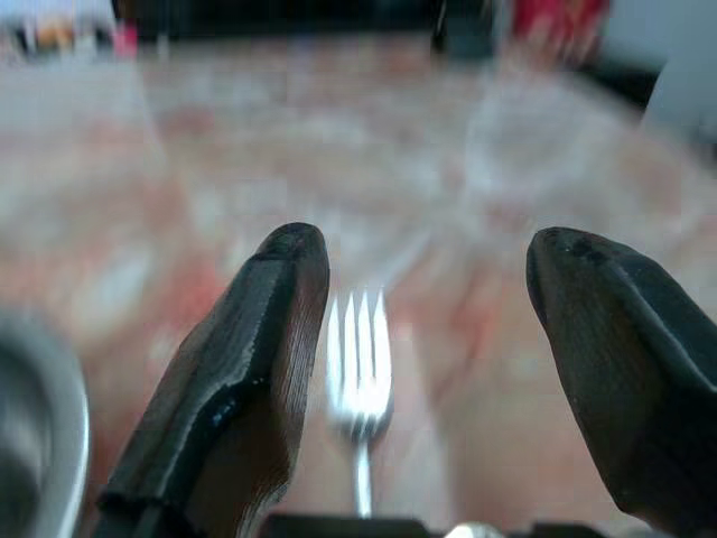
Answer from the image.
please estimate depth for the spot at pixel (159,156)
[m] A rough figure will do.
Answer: 0.35 meters
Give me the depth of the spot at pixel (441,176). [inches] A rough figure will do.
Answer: 12 inches
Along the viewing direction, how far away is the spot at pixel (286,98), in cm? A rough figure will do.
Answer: 46 centimeters
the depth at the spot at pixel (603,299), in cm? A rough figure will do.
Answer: 7 centimeters
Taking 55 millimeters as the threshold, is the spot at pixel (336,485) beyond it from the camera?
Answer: Yes
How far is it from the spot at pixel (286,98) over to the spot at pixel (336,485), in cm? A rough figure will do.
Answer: 41 centimeters
